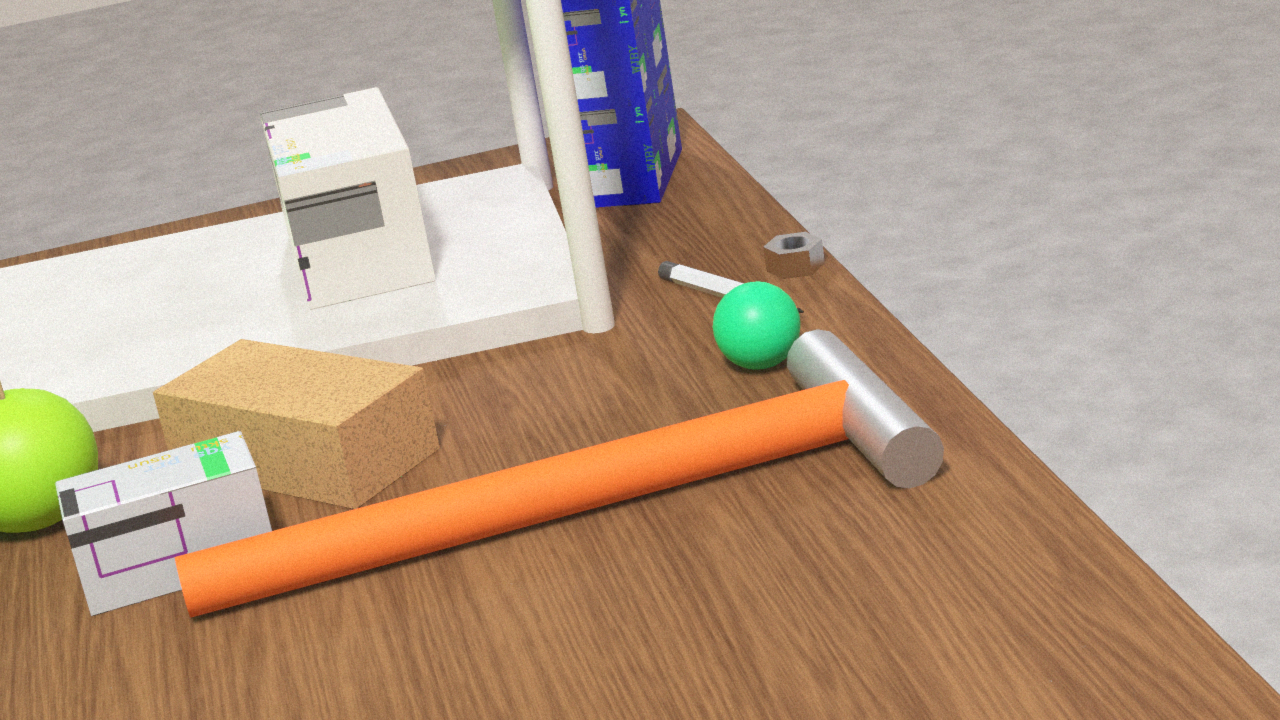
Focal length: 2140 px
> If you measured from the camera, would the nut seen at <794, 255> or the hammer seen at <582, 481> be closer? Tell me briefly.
That would be the hammer.
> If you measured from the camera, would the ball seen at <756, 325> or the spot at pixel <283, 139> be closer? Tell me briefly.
That would be the ball seen at <756, 325>.
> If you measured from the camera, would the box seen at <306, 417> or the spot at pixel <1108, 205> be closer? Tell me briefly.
That would be the box seen at <306, 417>.
